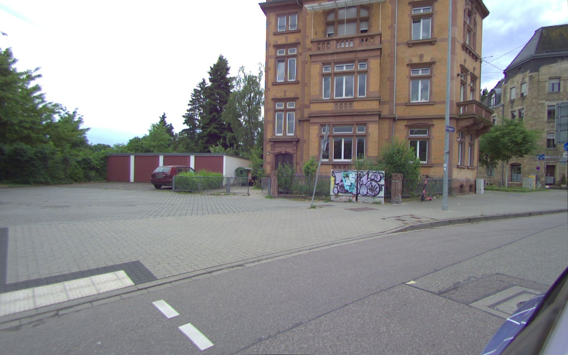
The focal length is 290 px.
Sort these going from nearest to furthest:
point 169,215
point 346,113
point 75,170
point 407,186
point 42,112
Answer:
point 169,215 → point 407,186 → point 346,113 → point 75,170 → point 42,112

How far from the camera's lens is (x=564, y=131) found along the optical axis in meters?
17.4

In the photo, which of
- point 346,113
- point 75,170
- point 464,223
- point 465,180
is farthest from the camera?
point 75,170

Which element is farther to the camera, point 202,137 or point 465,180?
point 202,137

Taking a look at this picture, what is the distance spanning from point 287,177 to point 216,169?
30.4 feet

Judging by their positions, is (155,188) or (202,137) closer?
(155,188)

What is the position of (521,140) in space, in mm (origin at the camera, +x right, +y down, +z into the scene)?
(23951, -3153, 29110)

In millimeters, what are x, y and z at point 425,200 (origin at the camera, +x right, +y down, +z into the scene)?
(6842, 1207, 13801)

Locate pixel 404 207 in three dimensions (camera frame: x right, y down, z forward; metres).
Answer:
(4.83, 1.25, 11.43)

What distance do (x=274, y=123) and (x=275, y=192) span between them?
7867mm

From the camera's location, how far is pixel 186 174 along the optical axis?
16814 mm

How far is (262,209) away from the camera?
33.1 feet

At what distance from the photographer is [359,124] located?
17.7 meters

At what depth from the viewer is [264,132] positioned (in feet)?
69.6

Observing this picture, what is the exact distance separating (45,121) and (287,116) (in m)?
20.4

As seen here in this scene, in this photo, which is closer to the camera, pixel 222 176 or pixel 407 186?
pixel 407 186

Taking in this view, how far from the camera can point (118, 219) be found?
7.59 meters

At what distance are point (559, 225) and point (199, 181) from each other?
51.1 ft

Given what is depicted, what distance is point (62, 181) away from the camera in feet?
68.4

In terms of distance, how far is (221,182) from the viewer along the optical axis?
20109 mm

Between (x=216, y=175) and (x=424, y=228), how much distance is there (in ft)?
46.3

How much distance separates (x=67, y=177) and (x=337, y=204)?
20169 mm

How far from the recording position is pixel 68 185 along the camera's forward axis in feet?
68.3
